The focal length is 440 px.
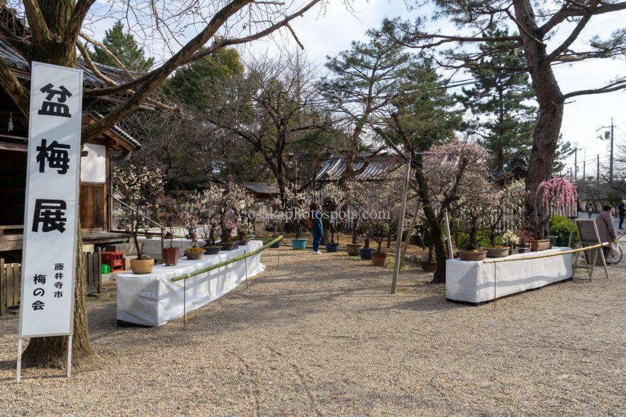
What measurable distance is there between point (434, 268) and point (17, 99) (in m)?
8.79

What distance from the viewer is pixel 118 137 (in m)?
10.3

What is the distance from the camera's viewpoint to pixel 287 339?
16.7 feet

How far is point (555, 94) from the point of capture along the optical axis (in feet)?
37.2

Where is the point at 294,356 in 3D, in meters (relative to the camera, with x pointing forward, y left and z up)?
(4.49, 0.19, -1.51)

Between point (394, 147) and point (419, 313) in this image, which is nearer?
point (419, 313)

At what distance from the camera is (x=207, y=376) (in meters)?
3.91

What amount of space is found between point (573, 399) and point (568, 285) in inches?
238

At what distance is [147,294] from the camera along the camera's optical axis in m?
5.48

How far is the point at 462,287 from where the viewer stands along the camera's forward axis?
6.91 meters

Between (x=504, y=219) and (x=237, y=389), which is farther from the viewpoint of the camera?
(x=504, y=219)

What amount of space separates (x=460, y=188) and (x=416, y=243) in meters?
7.55

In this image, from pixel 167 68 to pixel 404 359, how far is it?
11.7ft

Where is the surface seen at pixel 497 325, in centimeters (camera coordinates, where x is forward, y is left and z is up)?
(568, -238, -151)

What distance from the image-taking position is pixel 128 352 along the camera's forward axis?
180 inches

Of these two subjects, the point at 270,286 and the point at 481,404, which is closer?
the point at 481,404

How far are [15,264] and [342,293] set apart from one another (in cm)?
510

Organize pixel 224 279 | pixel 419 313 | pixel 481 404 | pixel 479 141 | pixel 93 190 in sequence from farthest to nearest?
pixel 479 141 > pixel 93 190 > pixel 224 279 > pixel 419 313 > pixel 481 404

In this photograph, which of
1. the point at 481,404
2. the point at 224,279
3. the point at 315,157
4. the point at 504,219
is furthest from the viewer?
the point at 315,157

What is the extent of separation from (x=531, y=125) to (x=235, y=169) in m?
15.2

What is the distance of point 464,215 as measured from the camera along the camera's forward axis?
10734 mm

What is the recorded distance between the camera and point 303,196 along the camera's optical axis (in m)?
16.7

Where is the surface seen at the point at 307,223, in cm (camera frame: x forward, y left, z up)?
(1554, 19, -53)
